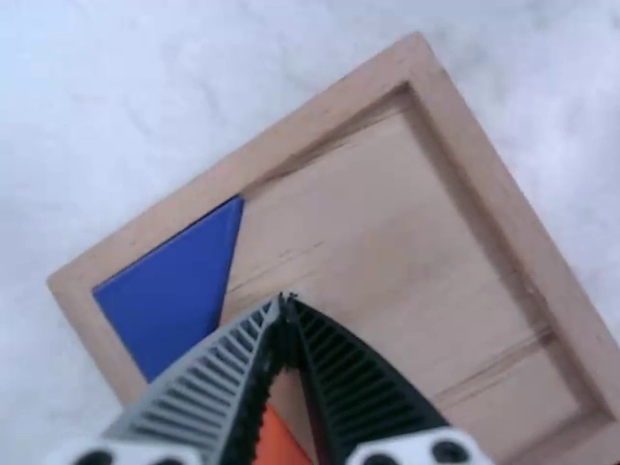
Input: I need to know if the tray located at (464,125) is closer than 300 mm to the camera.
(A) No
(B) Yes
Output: B
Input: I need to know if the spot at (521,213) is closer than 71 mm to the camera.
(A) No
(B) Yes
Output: A
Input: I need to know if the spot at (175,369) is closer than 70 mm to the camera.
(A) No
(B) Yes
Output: A
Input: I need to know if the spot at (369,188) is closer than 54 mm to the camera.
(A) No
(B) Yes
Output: A
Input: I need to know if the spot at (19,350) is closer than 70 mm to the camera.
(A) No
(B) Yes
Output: A
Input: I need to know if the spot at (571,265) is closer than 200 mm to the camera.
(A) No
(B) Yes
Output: B
